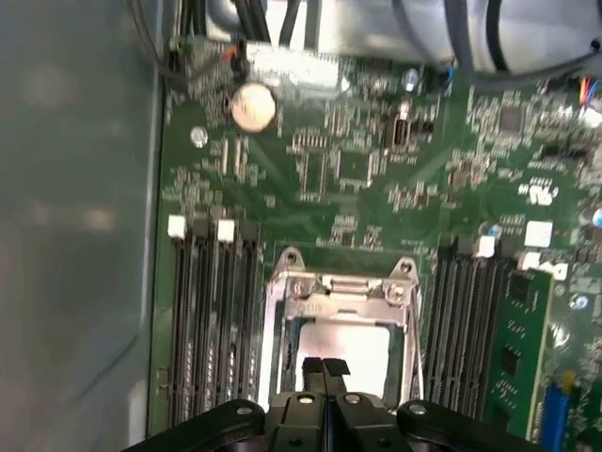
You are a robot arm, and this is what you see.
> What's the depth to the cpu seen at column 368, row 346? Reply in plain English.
Looking through the camera, the cpu seen at column 368, row 346 is about 17.8 cm away.
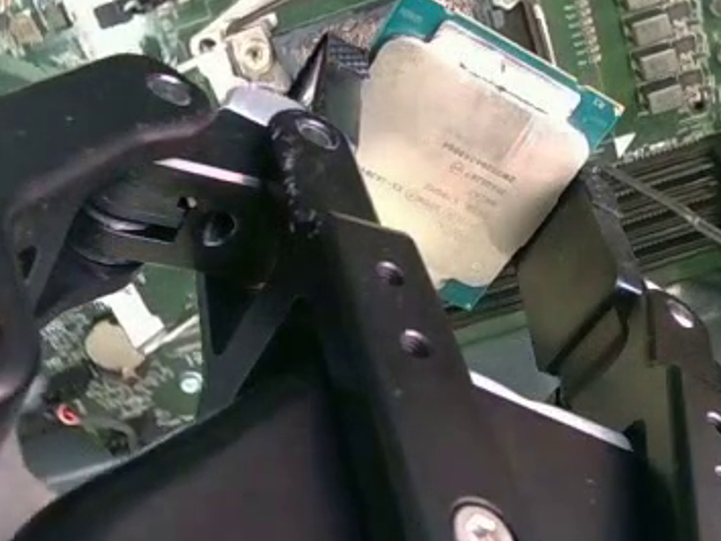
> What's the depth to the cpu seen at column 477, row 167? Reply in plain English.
Looking through the camera, the cpu seen at column 477, row 167 is about 14.7 cm away.
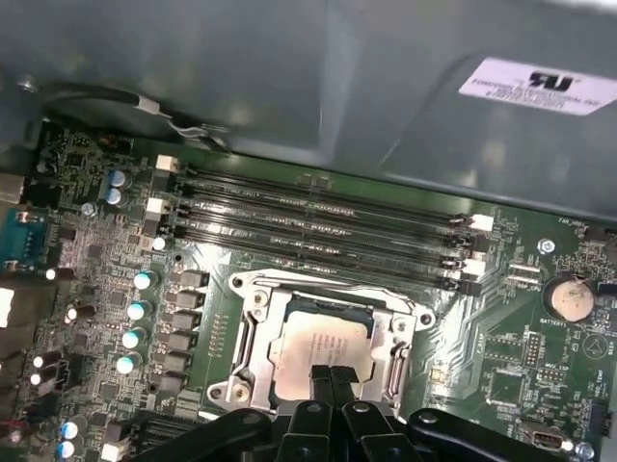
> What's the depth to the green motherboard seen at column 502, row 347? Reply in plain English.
Looking through the camera, the green motherboard seen at column 502, row 347 is about 18.9 cm away.
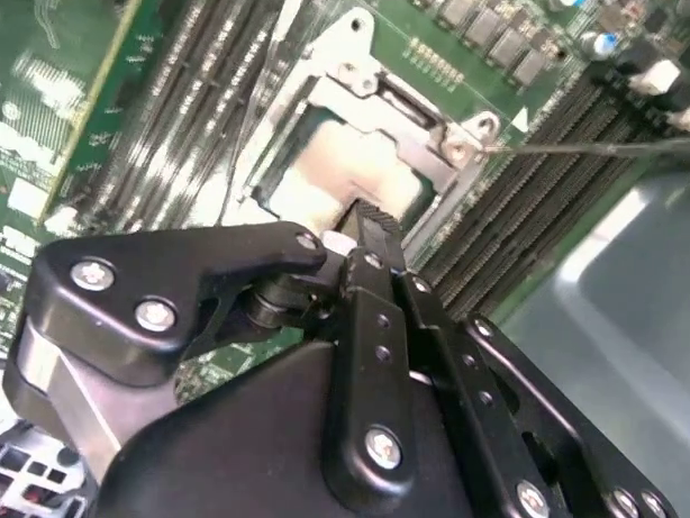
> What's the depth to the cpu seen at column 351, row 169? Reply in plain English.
Looking through the camera, the cpu seen at column 351, row 169 is about 15.7 cm away.
